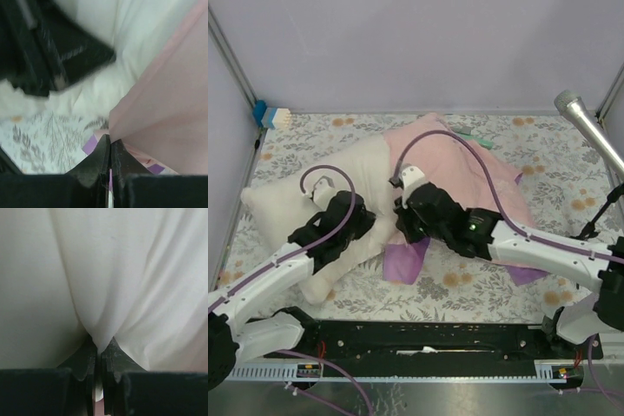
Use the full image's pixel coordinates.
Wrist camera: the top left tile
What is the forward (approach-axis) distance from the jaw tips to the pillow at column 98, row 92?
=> 7.9 cm
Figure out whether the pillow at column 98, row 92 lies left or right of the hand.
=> left
